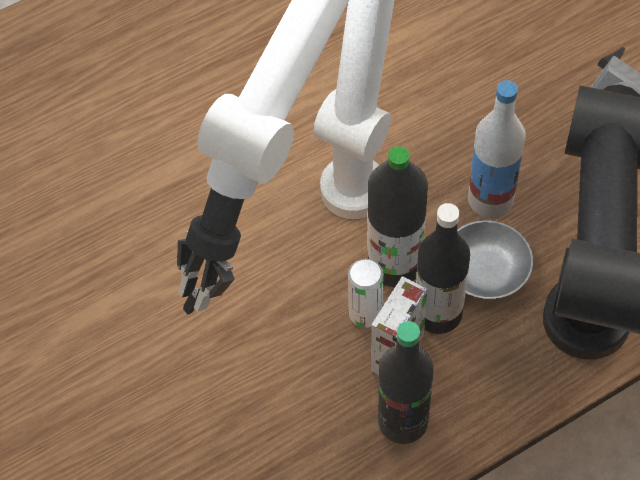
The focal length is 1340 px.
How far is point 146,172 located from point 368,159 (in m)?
0.419

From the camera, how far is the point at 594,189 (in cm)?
182.2

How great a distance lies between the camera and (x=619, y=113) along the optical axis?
1.898m

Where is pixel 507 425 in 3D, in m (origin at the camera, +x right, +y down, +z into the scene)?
(0.281, 0.278, 2.010)

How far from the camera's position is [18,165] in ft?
7.464

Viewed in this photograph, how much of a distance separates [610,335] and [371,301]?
36.9 centimetres

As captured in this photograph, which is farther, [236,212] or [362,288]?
[362,288]

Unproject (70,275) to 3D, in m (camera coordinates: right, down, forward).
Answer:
(-0.403, 0.057, 2.163)

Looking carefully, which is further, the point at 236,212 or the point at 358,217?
the point at 358,217

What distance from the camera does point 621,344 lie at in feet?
6.736

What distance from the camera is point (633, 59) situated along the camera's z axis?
234.8 cm

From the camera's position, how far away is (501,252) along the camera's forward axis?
2156 mm

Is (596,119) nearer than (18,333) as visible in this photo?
Yes

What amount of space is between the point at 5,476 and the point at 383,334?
604 millimetres

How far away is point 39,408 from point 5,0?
170.3 cm

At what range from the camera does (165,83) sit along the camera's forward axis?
2.353 m

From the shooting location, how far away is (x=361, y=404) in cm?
203.4
